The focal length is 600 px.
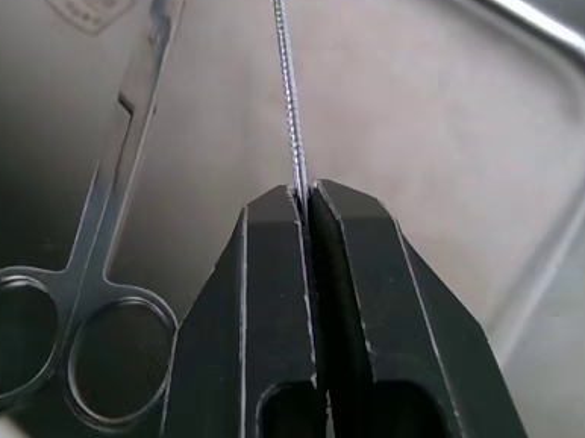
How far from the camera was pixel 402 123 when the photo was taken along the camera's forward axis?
15.7 cm

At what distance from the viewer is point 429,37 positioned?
17.1 cm

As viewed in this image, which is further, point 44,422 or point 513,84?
point 513,84

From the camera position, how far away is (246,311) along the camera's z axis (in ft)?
0.22

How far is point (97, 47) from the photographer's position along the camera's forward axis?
0.15m

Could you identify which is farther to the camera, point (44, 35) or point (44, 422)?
point (44, 35)

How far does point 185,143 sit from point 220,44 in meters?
0.04

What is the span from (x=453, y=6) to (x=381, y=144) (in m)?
0.06

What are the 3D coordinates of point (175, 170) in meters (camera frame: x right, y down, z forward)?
(-0.027, -0.011, 0.135)

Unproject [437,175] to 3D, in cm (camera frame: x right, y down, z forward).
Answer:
(3.6, -1.1, 15.2)

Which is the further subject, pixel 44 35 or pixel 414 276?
pixel 44 35

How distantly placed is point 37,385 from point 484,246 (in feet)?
0.33

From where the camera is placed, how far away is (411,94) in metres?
0.16

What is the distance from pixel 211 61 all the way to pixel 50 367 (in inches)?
3.38

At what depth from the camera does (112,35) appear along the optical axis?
152 mm

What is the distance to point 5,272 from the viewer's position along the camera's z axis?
0.11 m

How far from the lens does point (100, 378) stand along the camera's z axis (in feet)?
0.36
